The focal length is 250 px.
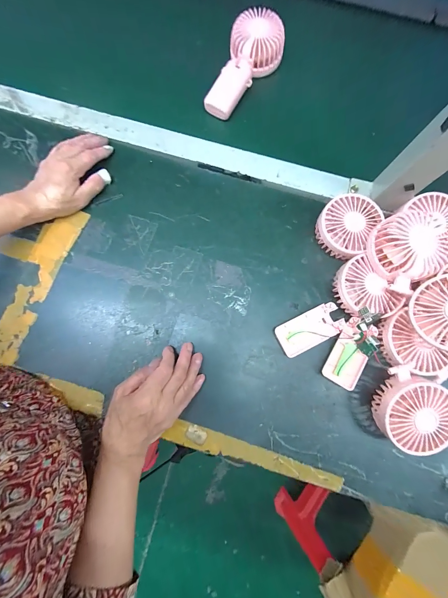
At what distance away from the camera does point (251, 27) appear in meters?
0.401

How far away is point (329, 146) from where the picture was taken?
23.54 inches

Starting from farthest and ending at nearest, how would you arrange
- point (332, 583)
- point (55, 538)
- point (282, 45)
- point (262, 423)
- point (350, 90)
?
point (332, 583)
point (350, 90)
point (282, 45)
point (262, 423)
point (55, 538)

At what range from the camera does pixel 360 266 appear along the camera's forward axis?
1.094ft

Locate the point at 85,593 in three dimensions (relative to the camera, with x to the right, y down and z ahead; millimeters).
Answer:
(-133, 281, 240)

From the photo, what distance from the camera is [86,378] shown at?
341mm

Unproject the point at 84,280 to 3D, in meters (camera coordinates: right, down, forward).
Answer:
(-0.205, -0.026, 0.368)

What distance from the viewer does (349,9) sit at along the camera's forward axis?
0.477 m

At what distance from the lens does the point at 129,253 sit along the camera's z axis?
375 millimetres

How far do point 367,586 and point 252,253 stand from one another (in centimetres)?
74.8

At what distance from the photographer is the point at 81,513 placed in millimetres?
230

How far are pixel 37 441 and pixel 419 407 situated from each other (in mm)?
404

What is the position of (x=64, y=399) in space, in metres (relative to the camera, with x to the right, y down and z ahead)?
(-0.210, 0.132, 0.330)

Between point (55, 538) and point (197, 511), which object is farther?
point (197, 511)

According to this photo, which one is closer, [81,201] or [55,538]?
[55,538]

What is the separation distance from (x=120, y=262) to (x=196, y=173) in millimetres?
186

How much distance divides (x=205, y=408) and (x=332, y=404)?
0.172 meters

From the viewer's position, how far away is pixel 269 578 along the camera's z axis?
95.2 centimetres

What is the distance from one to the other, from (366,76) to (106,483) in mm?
814

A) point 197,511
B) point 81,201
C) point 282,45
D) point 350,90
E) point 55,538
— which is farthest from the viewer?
point 197,511

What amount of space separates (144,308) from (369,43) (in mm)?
661

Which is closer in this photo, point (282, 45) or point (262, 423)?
point (262, 423)

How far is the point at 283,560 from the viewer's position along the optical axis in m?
0.958
